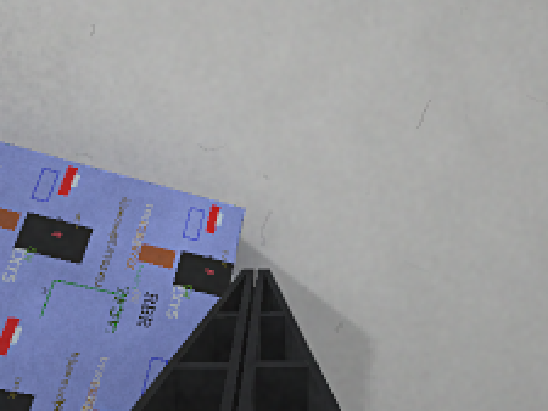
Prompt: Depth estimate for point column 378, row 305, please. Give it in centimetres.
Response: 25.0 cm

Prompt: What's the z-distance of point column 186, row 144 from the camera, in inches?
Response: 9.7 in

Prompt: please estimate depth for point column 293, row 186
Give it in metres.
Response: 0.256 m

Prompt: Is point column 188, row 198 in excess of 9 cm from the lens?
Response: Yes

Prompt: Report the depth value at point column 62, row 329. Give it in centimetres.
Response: 18.4 cm

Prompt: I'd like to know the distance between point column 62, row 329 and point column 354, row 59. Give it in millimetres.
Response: 192 mm

